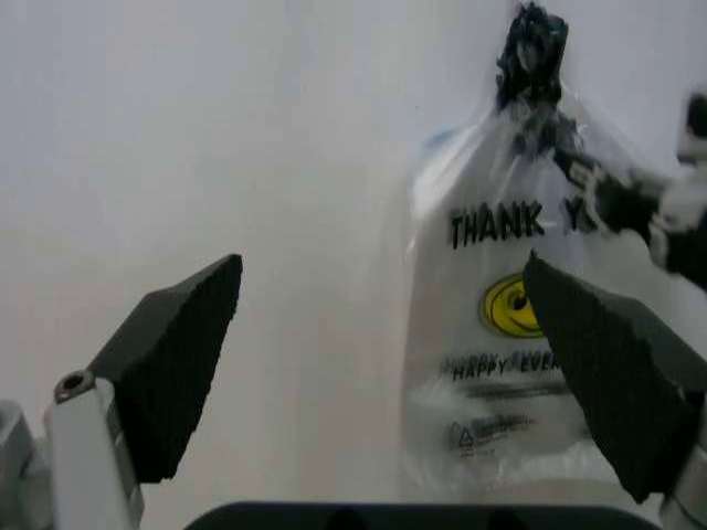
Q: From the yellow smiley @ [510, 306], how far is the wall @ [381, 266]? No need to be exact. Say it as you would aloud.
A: seventeen centimetres
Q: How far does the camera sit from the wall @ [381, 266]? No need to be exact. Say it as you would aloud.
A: forty-seven centimetres
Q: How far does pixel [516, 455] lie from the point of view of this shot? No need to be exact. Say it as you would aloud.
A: forty-seven centimetres
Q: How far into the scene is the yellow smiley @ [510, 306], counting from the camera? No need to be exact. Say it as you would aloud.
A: forty-six centimetres
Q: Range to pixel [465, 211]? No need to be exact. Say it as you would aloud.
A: forty-four centimetres
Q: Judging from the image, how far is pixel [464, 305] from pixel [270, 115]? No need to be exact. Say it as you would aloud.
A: thirty centimetres
